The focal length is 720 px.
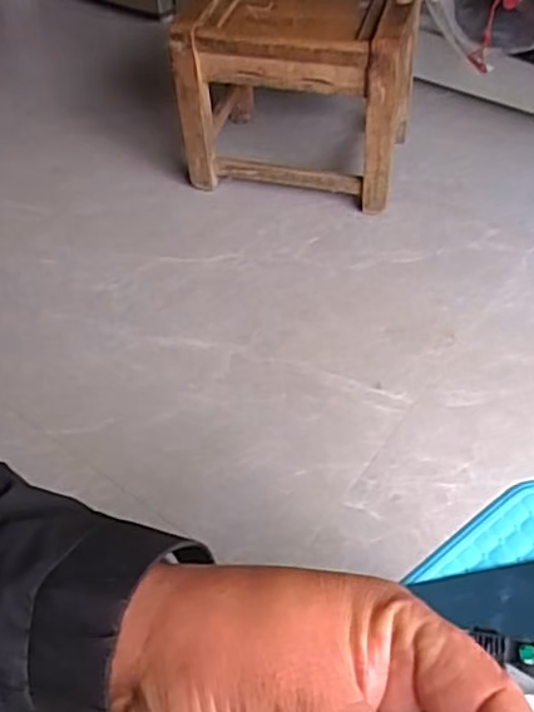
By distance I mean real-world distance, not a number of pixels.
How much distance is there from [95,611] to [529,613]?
0.945ft

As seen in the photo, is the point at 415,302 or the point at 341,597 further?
the point at 415,302

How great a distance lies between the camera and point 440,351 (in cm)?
114.4

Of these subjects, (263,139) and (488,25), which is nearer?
(488,25)

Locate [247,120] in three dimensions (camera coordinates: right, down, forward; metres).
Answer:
(-0.041, -0.511, 1.563)

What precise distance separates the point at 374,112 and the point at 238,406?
1.735 ft

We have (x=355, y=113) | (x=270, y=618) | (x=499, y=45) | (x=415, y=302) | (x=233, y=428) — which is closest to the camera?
(x=270, y=618)

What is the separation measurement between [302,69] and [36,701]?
1.107m

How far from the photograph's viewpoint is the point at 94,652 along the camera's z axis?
235 mm

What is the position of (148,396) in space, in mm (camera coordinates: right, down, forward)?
(-182, 62, 1123)

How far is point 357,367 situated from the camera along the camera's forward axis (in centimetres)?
112.8

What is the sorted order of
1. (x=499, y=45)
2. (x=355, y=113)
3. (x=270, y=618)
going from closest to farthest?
(x=270, y=618)
(x=499, y=45)
(x=355, y=113)

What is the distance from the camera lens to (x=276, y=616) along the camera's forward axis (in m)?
0.222

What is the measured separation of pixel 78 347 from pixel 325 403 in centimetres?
41.4

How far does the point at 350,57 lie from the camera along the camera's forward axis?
3.717 ft

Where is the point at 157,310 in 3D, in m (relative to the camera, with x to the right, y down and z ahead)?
(-0.186, -0.079, 1.233)

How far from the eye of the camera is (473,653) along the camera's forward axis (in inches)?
8.37

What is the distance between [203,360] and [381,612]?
0.941m

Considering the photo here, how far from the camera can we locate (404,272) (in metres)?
1.253

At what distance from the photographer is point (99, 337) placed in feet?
3.922

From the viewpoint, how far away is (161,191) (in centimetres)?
143.9

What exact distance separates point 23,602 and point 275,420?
0.855m

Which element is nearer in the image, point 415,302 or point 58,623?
point 58,623
